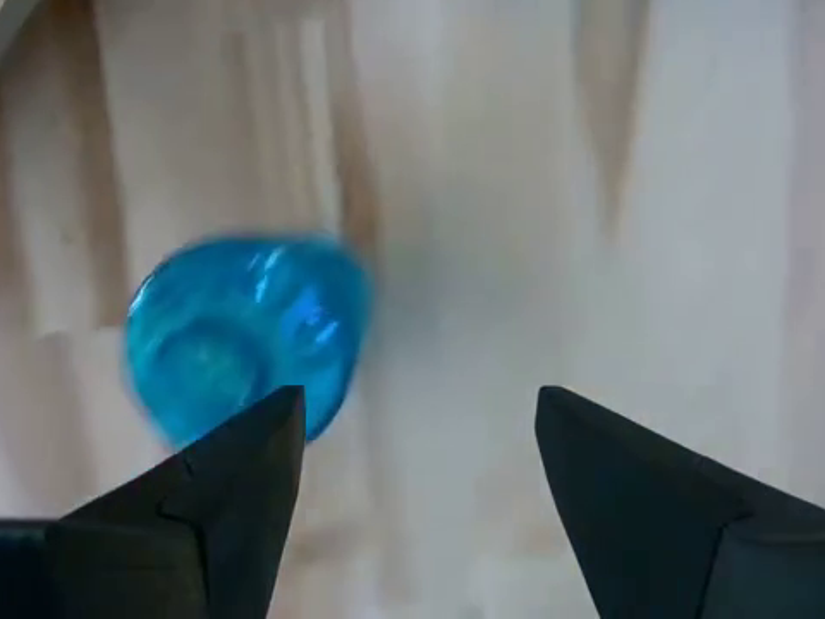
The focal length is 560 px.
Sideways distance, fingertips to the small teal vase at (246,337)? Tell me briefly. 1.7 inches to the left, more or less.
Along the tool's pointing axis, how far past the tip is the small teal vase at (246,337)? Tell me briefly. Close to 1.2 inches.
